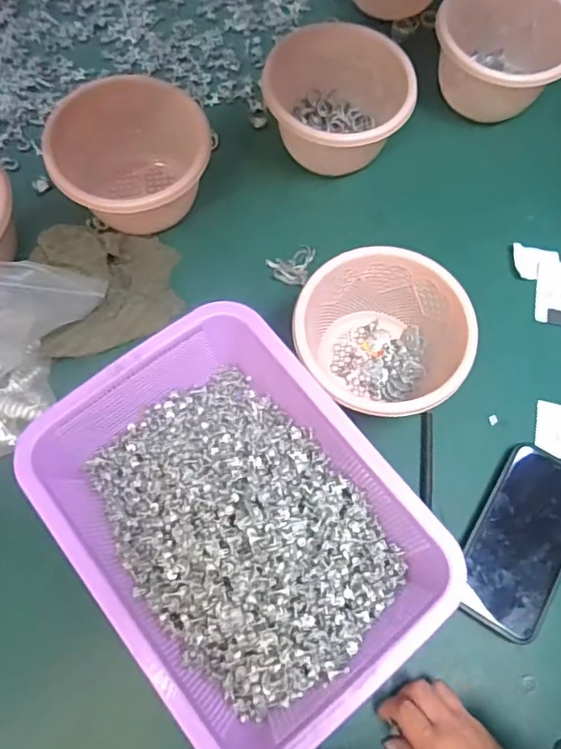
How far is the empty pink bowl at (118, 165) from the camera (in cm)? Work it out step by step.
Endpoints: (41, 146), (214, 146)
True span ≈ 16.8 cm
Span in the image = 214 - 41 = 173 px
Focal length ≈ 550 px
Distance = focal length * true span / span in the image = 550 * 16.8 / 173 = 53.4 cm
